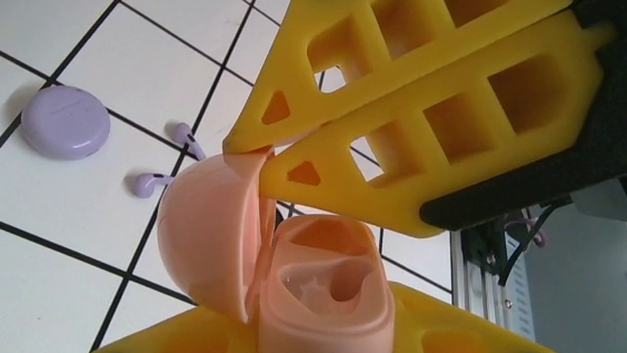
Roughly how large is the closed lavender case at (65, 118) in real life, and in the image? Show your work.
Actual size ≈ 4.7 cm
Opposite edges: (65, 86), (65, 159)
Apparent size = 159 - 86 = 73 px
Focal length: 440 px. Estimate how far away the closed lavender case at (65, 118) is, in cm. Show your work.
Distance = focal length * actual size / apparent size = 440 * 4.7 / 73 = 28.3 cm
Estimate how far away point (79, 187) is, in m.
0.275
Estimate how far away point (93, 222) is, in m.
0.271
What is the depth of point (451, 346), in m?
0.068
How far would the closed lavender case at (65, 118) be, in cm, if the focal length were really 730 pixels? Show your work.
Distance = focal length * actual size / apparent size = 730 * 4.7 / 73 = 47.0 cm
